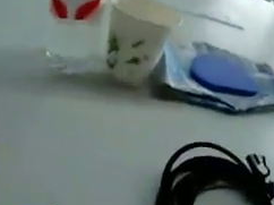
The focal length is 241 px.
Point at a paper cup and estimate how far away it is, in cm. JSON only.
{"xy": [137, 36], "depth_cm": 20.9}
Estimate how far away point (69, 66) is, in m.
0.24
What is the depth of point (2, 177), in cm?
14.2
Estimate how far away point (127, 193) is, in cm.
17.1
